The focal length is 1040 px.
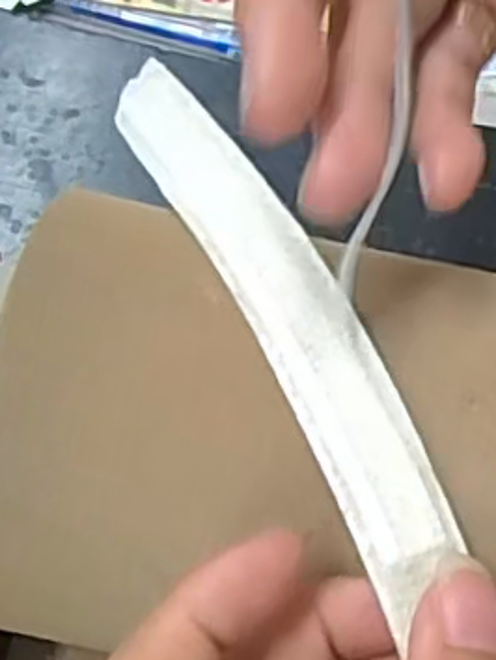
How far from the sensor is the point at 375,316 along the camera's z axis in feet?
0.66

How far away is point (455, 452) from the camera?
19.3 centimetres

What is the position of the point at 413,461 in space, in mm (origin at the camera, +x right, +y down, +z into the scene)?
(29, 23, 188)

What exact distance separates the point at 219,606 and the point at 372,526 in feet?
0.12

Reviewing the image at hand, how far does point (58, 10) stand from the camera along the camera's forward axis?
0.40 meters

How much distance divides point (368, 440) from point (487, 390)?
2.5cm

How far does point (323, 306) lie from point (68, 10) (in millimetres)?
251

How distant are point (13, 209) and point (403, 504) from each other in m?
0.20

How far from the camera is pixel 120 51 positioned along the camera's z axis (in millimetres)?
357

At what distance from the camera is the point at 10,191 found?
340 mm

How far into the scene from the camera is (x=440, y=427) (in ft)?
0.63

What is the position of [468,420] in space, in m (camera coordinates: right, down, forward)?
(0.040, 0.016, 0.194)

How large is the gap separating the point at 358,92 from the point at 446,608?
8.6cm

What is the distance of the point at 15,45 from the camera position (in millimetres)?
354

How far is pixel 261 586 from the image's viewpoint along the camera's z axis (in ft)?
0.55

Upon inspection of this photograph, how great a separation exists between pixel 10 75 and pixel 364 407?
0.707 feet

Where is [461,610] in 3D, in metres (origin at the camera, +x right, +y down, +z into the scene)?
(0.035, 0.046, 0.173)

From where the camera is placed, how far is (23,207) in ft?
1.11
